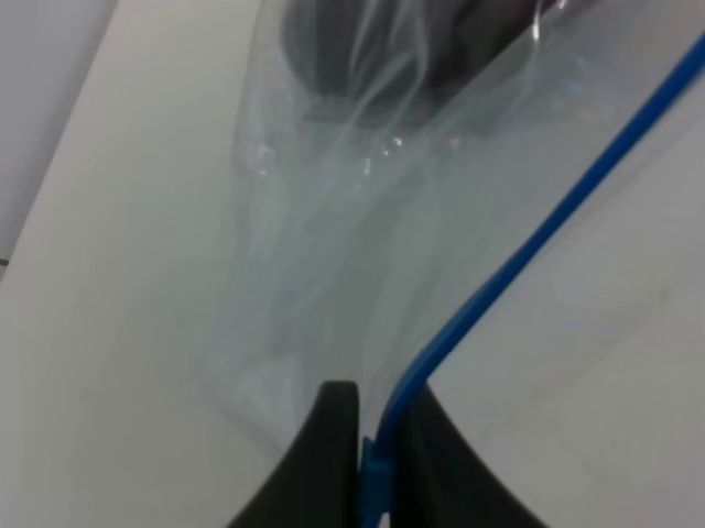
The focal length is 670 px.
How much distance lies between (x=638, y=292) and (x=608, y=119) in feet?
0.179

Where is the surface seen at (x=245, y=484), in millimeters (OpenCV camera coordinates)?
(-39, 82, 246)

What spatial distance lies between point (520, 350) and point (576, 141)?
67 mm

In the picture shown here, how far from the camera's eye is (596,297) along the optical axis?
19.3 cm

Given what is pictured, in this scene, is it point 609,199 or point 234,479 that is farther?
point 234,479

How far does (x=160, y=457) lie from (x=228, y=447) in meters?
0.037

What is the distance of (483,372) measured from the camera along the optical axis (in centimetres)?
20.8

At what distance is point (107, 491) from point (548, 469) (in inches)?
7.39

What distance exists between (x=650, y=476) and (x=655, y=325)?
0.040m

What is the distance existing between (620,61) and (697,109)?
0.093 feet

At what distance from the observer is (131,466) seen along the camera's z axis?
0.280 m

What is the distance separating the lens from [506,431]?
0.661 feet

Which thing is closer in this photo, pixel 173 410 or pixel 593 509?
pixel 593 509

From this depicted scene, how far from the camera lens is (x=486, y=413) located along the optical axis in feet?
0.674

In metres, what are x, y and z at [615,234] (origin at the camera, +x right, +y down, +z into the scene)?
(0.076, -0.007, 0.193)

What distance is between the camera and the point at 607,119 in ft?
0.672

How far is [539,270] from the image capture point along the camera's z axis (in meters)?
0.204

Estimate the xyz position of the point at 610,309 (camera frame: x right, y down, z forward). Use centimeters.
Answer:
(7.3, 1.4, 19.1)

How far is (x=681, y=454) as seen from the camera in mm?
175

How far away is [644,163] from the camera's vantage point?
0.637 feet
